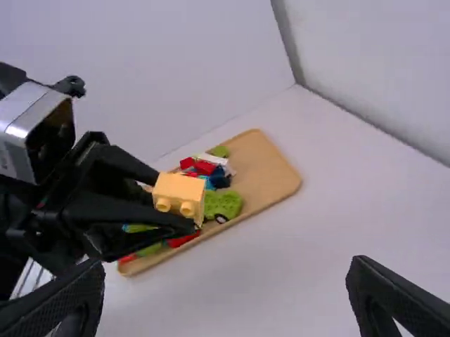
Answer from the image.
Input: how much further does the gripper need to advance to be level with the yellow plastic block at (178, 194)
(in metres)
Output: 0.086 meters
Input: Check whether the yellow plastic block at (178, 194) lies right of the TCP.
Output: No
